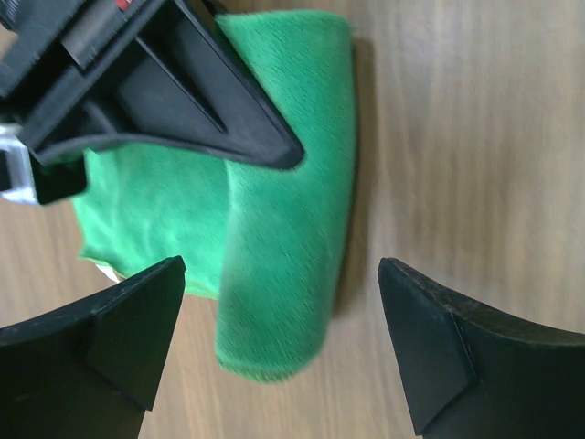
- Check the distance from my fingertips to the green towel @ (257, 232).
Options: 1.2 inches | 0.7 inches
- 0.7 inches
